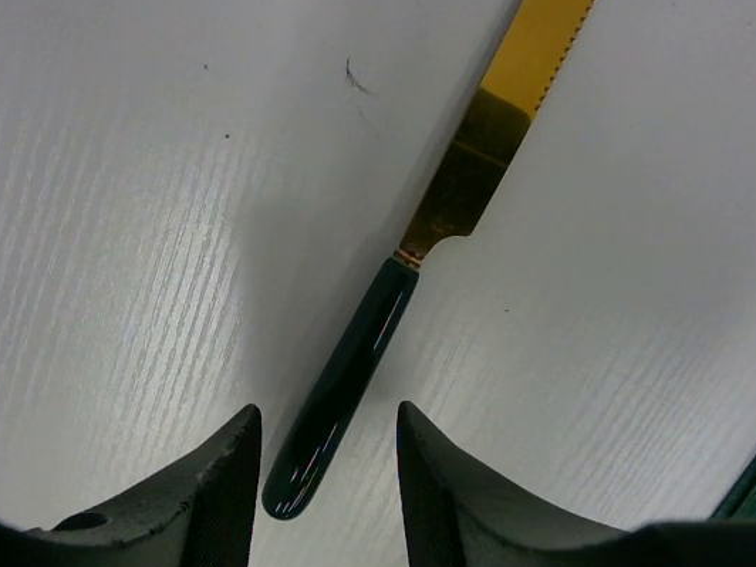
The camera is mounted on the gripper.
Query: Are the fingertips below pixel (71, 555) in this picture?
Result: no
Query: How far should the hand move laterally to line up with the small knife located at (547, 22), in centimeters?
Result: right by 5.3
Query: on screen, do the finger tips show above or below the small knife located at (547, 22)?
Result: below
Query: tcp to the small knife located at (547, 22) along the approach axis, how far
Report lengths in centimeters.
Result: 5.8
